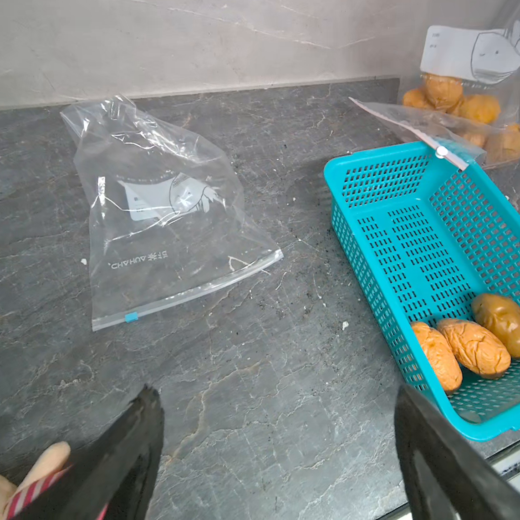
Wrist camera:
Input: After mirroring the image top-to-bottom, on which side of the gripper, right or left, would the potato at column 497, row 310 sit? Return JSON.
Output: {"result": "right"}
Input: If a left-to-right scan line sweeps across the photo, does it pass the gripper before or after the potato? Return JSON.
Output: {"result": "before"}
